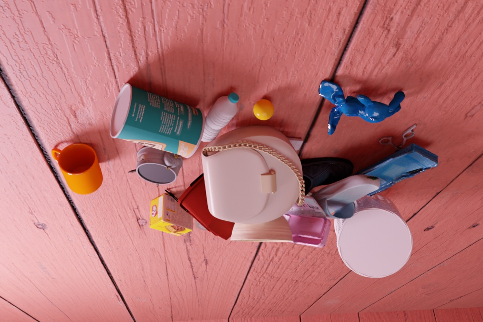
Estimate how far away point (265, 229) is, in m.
1.015
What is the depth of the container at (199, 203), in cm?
111.7
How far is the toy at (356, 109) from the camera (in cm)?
84.7
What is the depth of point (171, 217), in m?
1.175
